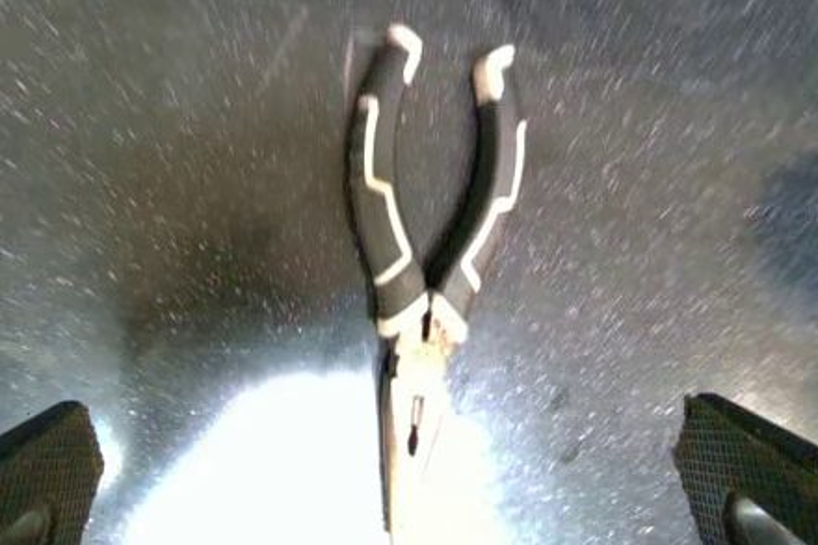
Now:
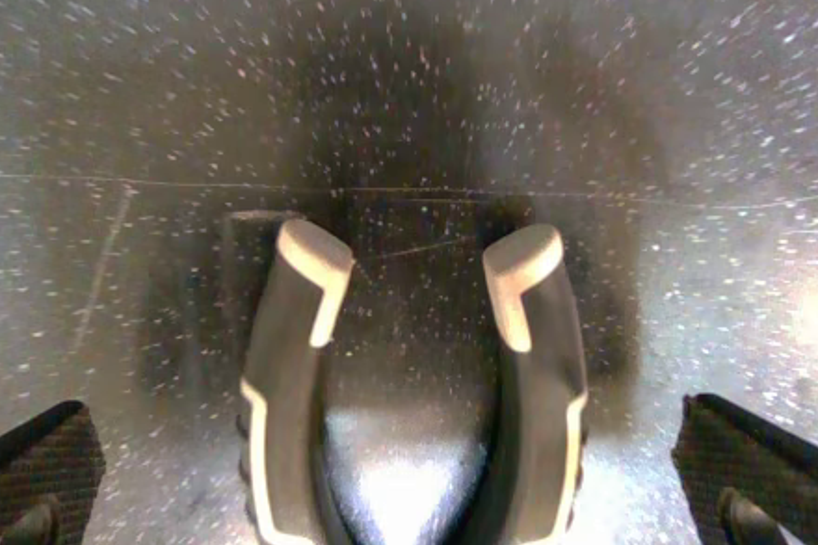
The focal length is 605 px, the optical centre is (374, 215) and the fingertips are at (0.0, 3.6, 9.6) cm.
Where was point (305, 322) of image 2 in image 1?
[401, 66]
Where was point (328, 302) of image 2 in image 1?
[413, 56]
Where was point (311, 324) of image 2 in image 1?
[403, 70]
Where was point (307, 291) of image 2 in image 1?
[403, 50]
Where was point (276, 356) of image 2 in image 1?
[384, 82]
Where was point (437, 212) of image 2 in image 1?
[451, 50]
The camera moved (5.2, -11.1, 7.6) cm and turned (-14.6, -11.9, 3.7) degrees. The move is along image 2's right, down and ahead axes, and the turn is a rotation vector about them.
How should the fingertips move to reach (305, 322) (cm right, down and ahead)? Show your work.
In image 1: (401, 66)
Lens distortion: small
With the camera's turn undone = (401, 66) rotated by (14.6, 11.9, -3.7) degrees = (524, -127)
Parallax in y = -127 - 322 = -449 px
Pixels from centre = -127 - 215 = -342 px
Depth = (focal length × move down - pixels from centre × move ahead) / parallax = (605 × (-11.1) - (-342) × 7.6) / (-449) = (-6715.5 - (-2599.2)) / (-449) = -4116.3 / (-449) = 9.2 cm
Right of the camera = (x - centre x) × depth / focal length = (305 - 374) × 9.2 / 605 = -1.0 cm
Down from the camera = (y - centre y) × depth / focal length = (322 - 215) × 9.2 / 605 = 1.6 cm
Offset = (right, down, depth) - fingertips = (-1.0, 1.6, 9.2) - (0.0, 3.6, 9.6) = (-1.0, -2.0, -0.4) cm
Would closing now pinch that exact spot? no
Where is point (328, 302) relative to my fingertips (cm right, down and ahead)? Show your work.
In image 1: (413, 56)
Lens distortion: small
With the camera's turn undone = (413, 56) rotated by (14.6, 11.9, -3.7) degrees = (538, -142)
Parallax in y = -142 - 302 = -444 px
Pixels from centre = -142 - 215 = -357 px
Depth = (focal length × move down - pixels from centre × move ahead) / parallax = (605 × (-11.1) - (-357) × 7.6) / (-444) = (-6715.5 - (-2713.2)) / (-444) = -4002.3 / (-444) = 9.0 cm
Right of the camera = (x - centre x) × depth / focal length = (328 - 374) × 9.0 / 605 = -0.7 cm
Down from the camera = (y - centre y) × depth / focal length = (302 - 215) × 9.0 / 605 = 1.3 cm
Offset = (right, down, depth) - fingertips = (-0.7, 1.3, 9.0) - (0.0, 3.6, 9.6) = (-0.7, -2.3, -0.6) cm
Would closing now pinch that exact spot? no
